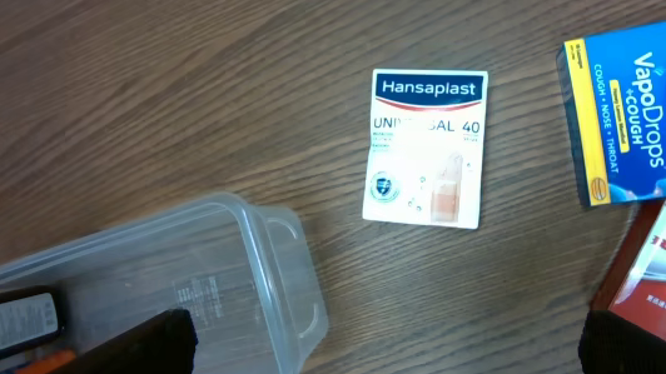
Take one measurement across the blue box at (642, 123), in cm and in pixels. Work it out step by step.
Real size: about 11.0 cm
Opposite edges: (627, 30), (655, 198)
Apparent size = sqrt((655 - 627)^2 + (198 - 30)^2) = 170 px
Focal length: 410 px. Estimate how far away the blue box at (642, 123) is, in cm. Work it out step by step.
Depth = focal length * real size / apparent size = 410 * 11.0 / 170 = 26.5 cm
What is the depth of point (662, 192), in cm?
25.5
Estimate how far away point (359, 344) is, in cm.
32.1
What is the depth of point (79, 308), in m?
0.375
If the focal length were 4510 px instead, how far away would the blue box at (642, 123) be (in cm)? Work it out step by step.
Depth = focal length * real size / apparent size = 4510 * 11.0 / 170 = 291.8 cm
